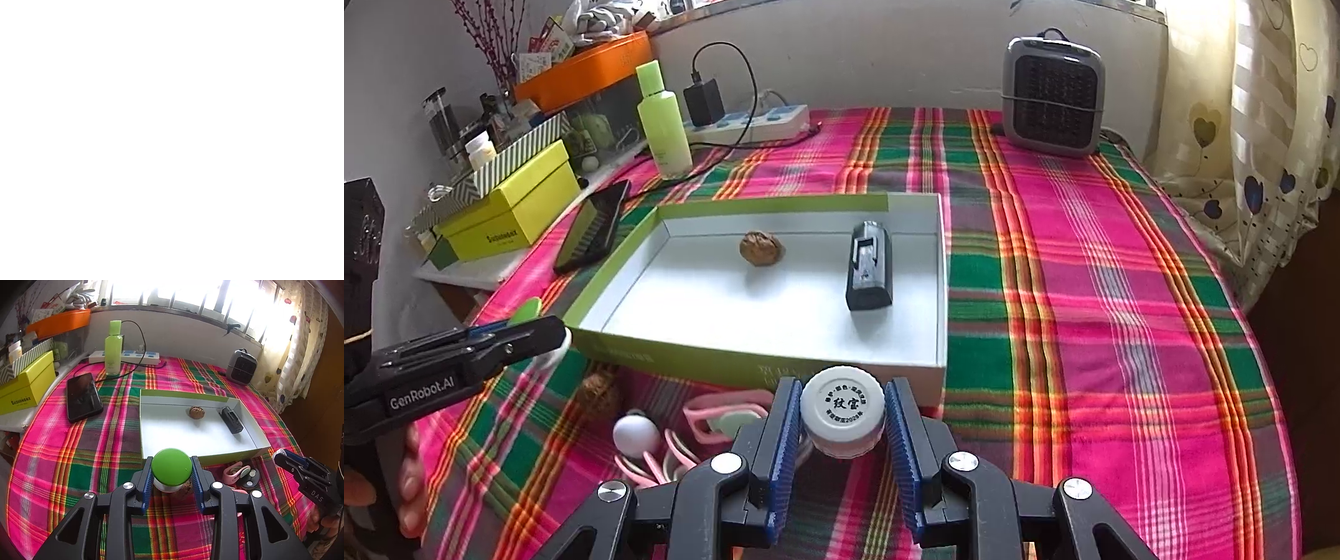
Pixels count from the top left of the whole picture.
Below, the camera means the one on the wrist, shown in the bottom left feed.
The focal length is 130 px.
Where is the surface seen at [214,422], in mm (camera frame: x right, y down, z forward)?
(89, -7, 266)

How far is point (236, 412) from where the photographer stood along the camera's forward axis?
30.9cm

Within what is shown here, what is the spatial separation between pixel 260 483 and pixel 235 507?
190mm

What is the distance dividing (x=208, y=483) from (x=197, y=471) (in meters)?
0.016

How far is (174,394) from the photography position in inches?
10.07

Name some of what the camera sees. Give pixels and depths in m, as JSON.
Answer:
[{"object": "black phone", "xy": [83, 396], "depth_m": 0.226}, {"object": "white power strip", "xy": [129, 356], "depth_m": 0.377}, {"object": "open shallow box", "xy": [247, 427], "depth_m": 0.272}, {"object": "tall green bottle", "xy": [113, 349], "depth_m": 0.270}, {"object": "domed green lid", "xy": [171, 466], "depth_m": 0.100}, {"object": "walnut", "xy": [196, 412], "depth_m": 0.244}]

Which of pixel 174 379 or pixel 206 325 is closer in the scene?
pixel 174 379

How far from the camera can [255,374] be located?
2.153ft

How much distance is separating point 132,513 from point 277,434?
0.412 m

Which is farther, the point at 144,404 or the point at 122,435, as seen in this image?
the point at 144,404

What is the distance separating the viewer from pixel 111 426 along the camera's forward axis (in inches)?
8.11

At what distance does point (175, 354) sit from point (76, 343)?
1.522 ft

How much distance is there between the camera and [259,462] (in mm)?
218

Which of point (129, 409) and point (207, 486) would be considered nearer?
point (207, 486)

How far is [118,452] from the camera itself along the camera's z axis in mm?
179

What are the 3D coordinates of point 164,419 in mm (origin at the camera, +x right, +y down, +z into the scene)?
(-14, -13, 242)

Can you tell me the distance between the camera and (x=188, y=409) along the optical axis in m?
0.274

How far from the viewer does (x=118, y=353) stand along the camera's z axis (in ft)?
0.940
